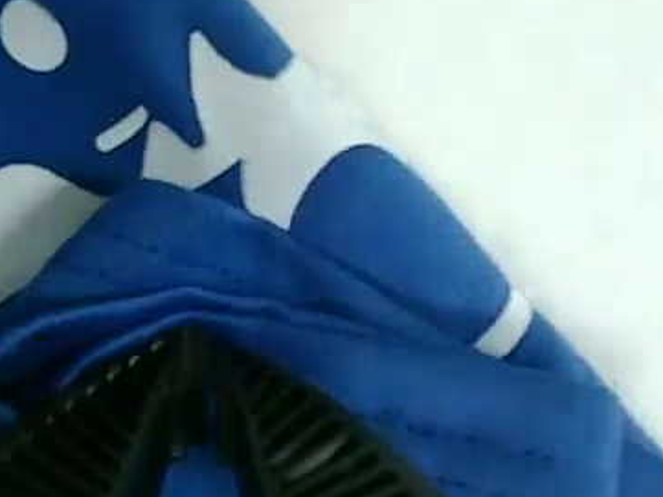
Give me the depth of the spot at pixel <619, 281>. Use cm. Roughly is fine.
Approx. 15 cm
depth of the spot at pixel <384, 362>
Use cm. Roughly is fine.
Approx. 13 cm
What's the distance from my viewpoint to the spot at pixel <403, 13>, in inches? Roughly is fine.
Approx. 5 in
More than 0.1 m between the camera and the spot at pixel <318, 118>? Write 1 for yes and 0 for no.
1
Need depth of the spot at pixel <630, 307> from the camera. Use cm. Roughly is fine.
Approx. 15 cm
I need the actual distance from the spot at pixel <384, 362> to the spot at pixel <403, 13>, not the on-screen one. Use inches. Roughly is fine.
Approx. 2 in
